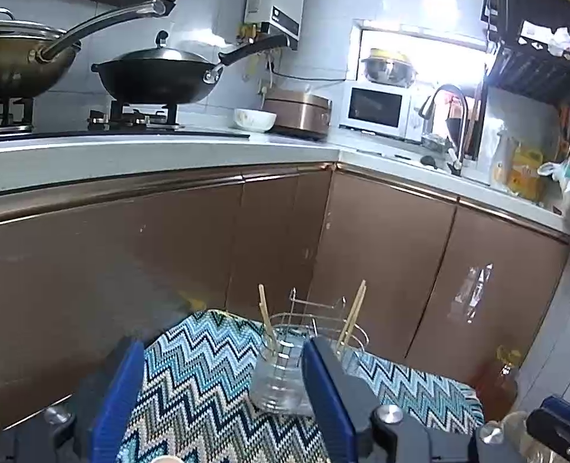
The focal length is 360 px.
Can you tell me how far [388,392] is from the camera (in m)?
0.576

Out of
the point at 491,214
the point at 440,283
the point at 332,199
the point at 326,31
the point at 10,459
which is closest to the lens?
the point at 10,459

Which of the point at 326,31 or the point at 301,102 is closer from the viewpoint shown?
the point at 301,102

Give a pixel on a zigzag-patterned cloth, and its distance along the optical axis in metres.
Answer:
(217, 401), 0.484 metres

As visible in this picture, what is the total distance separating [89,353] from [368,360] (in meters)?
0.502

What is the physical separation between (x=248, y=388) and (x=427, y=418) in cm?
30.7

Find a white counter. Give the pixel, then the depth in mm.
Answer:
(52, 170), 339 mm

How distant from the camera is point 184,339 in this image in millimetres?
611

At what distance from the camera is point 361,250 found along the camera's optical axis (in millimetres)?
1294

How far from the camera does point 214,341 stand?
62.8 cm

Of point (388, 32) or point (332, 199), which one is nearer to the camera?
point (332, 199)

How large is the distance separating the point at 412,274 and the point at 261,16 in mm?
1231

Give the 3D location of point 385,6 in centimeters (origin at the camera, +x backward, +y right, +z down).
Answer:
(-156.8, 56.4, -115.4)

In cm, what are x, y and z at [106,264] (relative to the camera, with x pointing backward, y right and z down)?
(-46.1, -24.7, 4.6)

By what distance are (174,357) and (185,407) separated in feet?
0.379

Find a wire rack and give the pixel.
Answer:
(291, 371)

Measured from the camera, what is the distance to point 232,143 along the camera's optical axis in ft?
2.138

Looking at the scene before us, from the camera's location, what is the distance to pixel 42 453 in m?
0.054

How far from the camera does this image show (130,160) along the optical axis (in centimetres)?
44.6

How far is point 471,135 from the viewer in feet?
4.958
